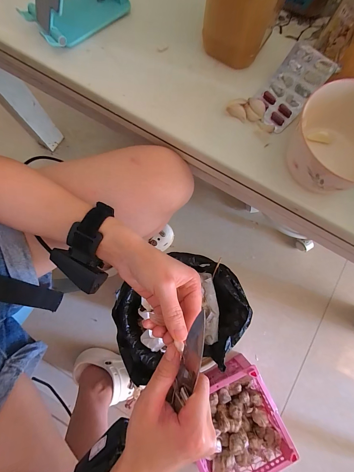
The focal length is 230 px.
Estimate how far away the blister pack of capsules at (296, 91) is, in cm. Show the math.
Endpoints: (318, 51), (264, 126)
Physical span ≈ 11.3 cm
Span in pixels = √((318 − 264)² + (126 − 51)²) = 92 px
Depth = focal length × physical span / span in pixels = 230 × 11.3 / 92 = 28.2 cm
